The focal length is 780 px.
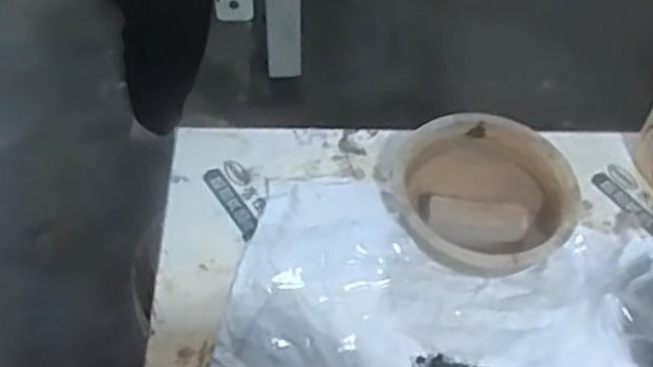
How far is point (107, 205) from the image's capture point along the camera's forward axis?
1656 mm

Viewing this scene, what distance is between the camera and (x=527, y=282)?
0.565 m

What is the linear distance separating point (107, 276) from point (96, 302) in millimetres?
55

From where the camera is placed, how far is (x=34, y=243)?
1680 mm

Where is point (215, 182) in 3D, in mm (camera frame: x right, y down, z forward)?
(-87, -2, 609)

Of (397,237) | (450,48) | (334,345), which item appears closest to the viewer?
(334,345)

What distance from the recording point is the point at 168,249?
57.8cm

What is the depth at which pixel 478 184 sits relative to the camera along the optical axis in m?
0.609

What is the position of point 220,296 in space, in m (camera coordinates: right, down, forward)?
(-0.074, 0.077, 0.552)

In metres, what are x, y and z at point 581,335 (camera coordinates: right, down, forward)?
(0.169, 0.099, 0.536)

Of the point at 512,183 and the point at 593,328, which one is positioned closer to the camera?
the point at 593,328

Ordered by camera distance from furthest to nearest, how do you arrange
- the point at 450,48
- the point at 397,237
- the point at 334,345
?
the point at 450,48, the point at 397,237, the point at 334,345

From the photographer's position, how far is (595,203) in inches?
23.93

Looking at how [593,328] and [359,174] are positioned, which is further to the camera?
[359,174]

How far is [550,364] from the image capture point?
0.528 metres

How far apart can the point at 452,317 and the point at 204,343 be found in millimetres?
170

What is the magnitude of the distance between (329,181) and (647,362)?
0.821 feet

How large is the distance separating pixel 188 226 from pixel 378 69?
60.23 inches

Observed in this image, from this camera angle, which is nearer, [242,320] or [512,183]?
[242,320]

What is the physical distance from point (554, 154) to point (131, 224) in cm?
110.5

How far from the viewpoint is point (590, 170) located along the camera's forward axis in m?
0.624

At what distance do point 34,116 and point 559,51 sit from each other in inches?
52.44

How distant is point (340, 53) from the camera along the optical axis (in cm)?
205.9
